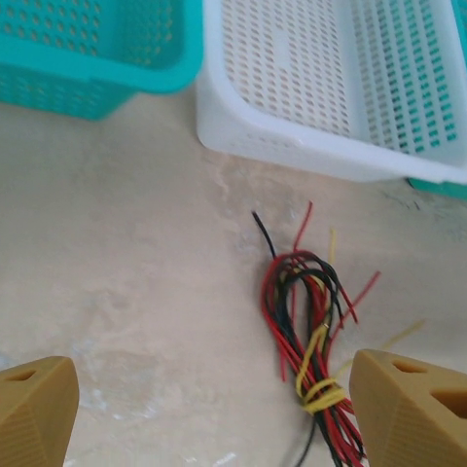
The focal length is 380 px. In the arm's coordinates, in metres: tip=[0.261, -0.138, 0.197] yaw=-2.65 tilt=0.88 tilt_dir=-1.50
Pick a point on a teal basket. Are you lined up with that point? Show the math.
Teal basket: pixel (71, 57)
Going straight down, the gripper lands at: (87, 363)
Offset right in the image ≈ -0.040 m
Offset up in the image ≈ 0.143 m
Image right, in the arm's axes = (cos(yaw), sin(yaw)) = (cos(-2.65), sin(-2.65)) = (-0.882, -0.472)
Image up, in the arm's axes = (-sin(yaw), cos(yaw)) = (0.472, -0.882)
Move = offset right × image right + offset up × image up = -0.040 × (-0.882, -0.472) + 0.143 × (0.472, -0.882) = (0.103, -0.107) m
Goal = tip + move = (0.261, -0.138) + (0.103, -0.107) = (0.364, -0.245) m
Distance to move = √(0.103² + (-0.107)²) = 0.149 m
Lined up (within 0.02 m)? 0.149 ≥ 0.02, so no
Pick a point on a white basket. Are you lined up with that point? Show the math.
White basket: pixel (350, 89)
Going straight down, the gripper lands at: (87, 363)
Offset right in the image ≈ 0.256 m
Offset up in the image ≈ 0.293 m
Image right, in the arm's axes = (cos(yaw), sin(yaw)) = (cos(-2.65), sin(-2.65)) = (-0.882, -0.472)
Image up, in the arm's axes = (-sin(yaw), cos(yaw)) = (0.472, -0.882)
Move = offset right × image right + offset up × image up = 0.256 × (-0.882, -0.472) + 0.293 × (0.472, -0.882) = (-0.087, -0.379) m
Goal = tip + move = (0.261, -0.138) + (-0.087, -0.379) = (0.174, -0.517) m
Distance to move = √((-0.087)² + (-0.379)²) = 0.389 m
Lined up (within 0.02 m)? 0.389 ≥ 0.02, so no
